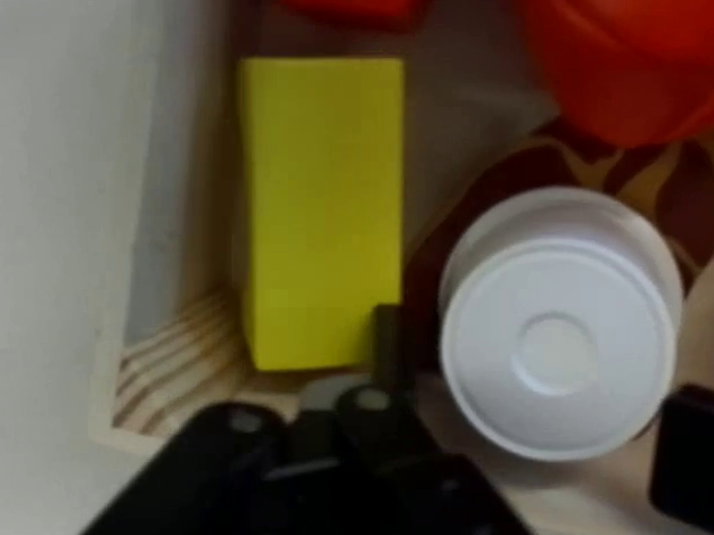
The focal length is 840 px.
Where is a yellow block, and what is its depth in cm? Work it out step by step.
Pixel: (318, 104)
Edges: (248, 215), (401, 215)
Apparent size = 401 - 248 = 153 px
Real size ≈ 2.9 cm
Depth = focal length · real size / apparent size = 840 · 2.9 / 153 = 15.9 cm
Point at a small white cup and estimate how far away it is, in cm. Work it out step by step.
Pixel: (560, 274)
Edges: (561, 188), (561, 461)
Apparent size = 461 - 188 = 273 px
Real size ≈ 4.6 cm
Depth = focal length · real size / apparent size = 840 · 4.6 / 273 = 14.2 cm
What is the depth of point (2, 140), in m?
0.207
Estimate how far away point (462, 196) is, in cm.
18.5
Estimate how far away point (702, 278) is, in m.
0.183
